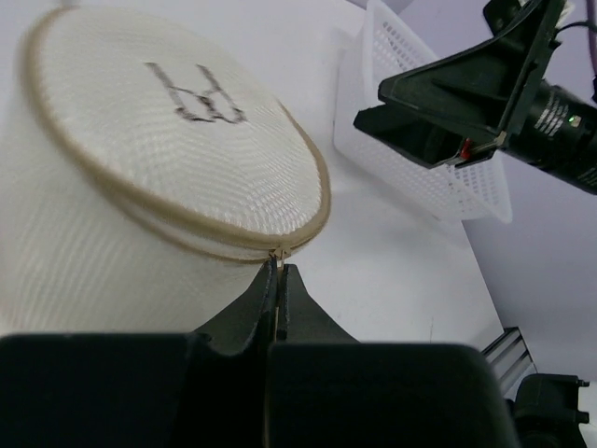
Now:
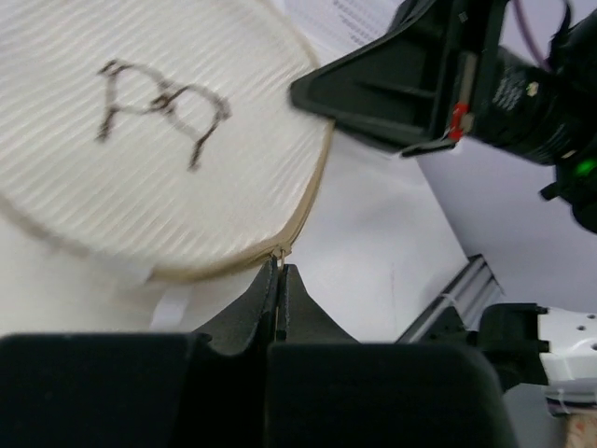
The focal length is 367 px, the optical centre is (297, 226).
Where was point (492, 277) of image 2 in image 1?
[526, 352]
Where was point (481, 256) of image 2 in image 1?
[517, 328]
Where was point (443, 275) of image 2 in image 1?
[479, 340]
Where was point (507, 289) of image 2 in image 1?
[542, 368]
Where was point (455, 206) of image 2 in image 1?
[496, 275]
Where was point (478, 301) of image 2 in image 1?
[512, 375]
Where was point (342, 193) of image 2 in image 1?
[394, 242]
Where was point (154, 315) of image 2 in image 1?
hidden
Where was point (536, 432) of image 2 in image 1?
out of view
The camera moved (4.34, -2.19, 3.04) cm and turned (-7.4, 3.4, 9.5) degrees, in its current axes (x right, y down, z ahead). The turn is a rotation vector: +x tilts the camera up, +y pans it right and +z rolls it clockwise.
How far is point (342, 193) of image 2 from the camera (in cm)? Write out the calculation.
Match in image 1: (394, 242)
Lens distortion: small
Without the rotation = (394, 242) rotated by (7.4, -3.4, -9.5) degrees = (369, 180)
Shift in x = 369 - 342 = 27 px
Pixels from centre = 369 - 297 = 72 px
Depth = (focal length * move right - pixels from centre * move ahead) / shift = (367 * 4.34 - 72 * 3.04) / 27 = (1592.78 - 218.88) / 27 = 1373.9 / 27 = 50.9 cm
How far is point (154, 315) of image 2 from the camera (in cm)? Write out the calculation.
Match in image 1: hidden, so can't triangulate
Depth by eye ≈ 30.1 cm
